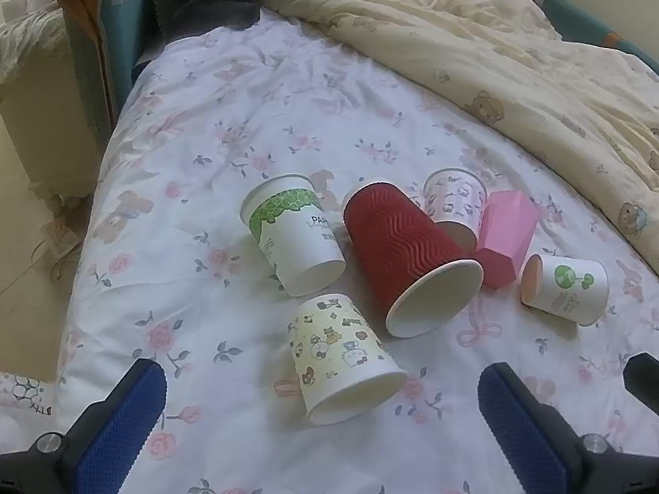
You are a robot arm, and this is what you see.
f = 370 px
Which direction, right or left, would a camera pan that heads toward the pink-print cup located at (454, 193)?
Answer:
Right.
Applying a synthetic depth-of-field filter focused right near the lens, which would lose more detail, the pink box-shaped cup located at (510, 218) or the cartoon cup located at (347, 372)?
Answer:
The pink box-shaped cup.
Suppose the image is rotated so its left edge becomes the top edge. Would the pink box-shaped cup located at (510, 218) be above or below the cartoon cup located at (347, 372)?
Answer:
Below.
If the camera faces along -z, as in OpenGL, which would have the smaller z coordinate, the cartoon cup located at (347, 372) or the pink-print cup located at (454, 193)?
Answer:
The pink-print cup.
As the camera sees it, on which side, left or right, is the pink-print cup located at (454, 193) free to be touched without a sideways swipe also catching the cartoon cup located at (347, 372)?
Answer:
Right.
